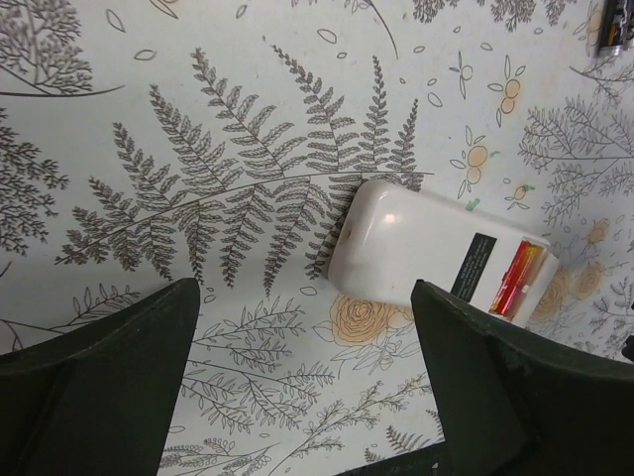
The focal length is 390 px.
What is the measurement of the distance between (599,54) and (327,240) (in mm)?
182

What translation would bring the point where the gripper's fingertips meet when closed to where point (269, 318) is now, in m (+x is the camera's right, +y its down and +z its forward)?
(-0.017, 0.018, 0.032)

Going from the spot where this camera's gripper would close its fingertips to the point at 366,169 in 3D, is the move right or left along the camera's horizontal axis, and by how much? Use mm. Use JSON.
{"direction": "right", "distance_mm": 27}

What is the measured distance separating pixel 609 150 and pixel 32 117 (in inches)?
11.74

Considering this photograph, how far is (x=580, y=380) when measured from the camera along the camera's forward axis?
0.06 meters

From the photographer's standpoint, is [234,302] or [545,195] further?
[545,195]

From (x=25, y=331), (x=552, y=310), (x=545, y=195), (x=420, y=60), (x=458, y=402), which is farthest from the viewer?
(x=552, y=310)

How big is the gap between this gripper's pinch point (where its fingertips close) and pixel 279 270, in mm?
28

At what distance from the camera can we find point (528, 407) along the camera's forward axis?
7.1cm

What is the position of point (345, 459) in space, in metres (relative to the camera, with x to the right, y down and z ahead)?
(0.022, 0.133, 0.236)

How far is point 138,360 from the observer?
0.317 feet

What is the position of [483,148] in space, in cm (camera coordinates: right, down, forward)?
(8.9, -4.8, 19.8)

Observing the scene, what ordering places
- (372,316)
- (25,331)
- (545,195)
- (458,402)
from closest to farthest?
1. (458,402)
2. (25,331)
3. (372,316)
4. (545,195)

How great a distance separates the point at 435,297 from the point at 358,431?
147 mm

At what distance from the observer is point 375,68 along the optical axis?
0.529ft

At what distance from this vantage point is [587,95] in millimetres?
215

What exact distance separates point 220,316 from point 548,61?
0.20 m

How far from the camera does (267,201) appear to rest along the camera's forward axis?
162mm

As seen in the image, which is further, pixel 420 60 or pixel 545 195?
pixel 545 195

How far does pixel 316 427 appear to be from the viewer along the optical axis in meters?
0.22

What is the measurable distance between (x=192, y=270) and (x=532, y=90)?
0.622 feet

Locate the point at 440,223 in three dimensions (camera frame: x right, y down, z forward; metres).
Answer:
(0.060, -0.008, 0.179)

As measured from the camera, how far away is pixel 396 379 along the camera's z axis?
23.0 cm

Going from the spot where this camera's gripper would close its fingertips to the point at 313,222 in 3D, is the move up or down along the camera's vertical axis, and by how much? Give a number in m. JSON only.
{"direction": "up", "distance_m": 0.026}

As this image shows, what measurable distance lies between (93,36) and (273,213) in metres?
0.09

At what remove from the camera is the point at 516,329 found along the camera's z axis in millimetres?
94
